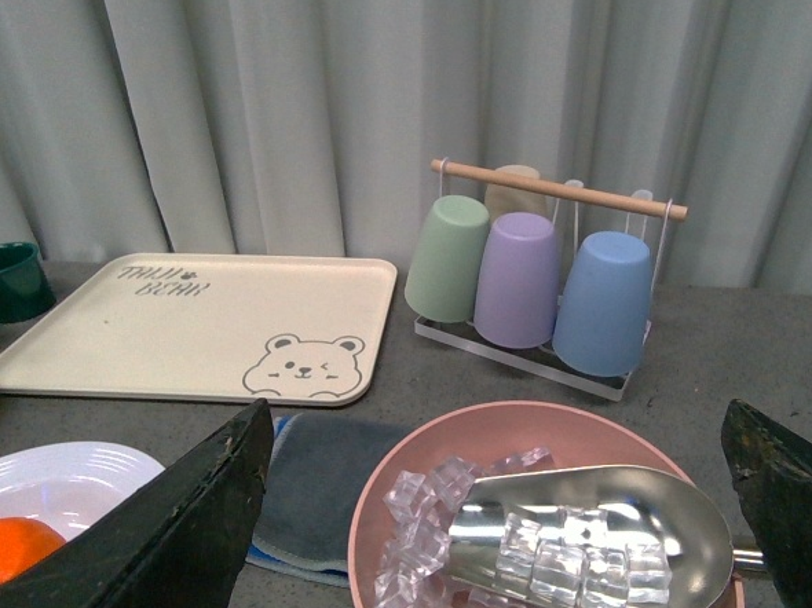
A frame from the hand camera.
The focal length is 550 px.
To move the orange @ <29, 541> onto the spot of the metal scoop @ <653, 504> by the shortest path, which way does it go in the image, right or left?
Answer: Right
If this photo were rotated 180 degrees, which side would the plate @ <65, 486> be on, left or right?
Answer: Right
Is it false that the orange @ <29, 541> sits left of the photo's centre?
Answer: No
In the camera view, is neither 'the gripper is left of the metal scoop @ <653, 504>' nor 'the metal scoop @ <653, 504> is right of the gripper' false?
Answer: Yes
